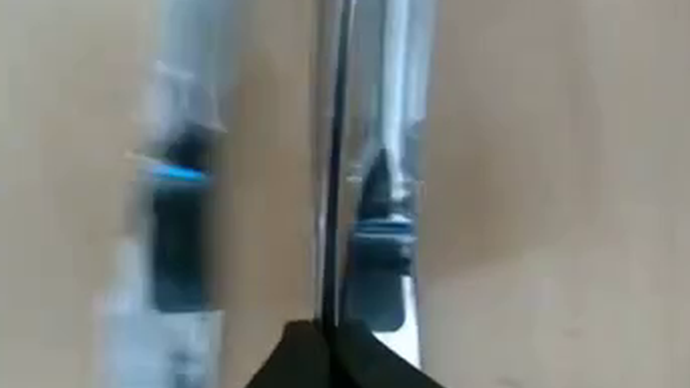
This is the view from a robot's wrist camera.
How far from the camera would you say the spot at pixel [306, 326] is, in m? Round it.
around 0.10 m
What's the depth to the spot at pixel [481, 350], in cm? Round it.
around 13 cm
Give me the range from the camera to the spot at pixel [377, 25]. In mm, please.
around 115 mm
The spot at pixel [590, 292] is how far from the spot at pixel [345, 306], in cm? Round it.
around 5 cm
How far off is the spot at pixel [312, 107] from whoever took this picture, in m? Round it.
around 0.12 m
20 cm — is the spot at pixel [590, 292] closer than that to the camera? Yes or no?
yes
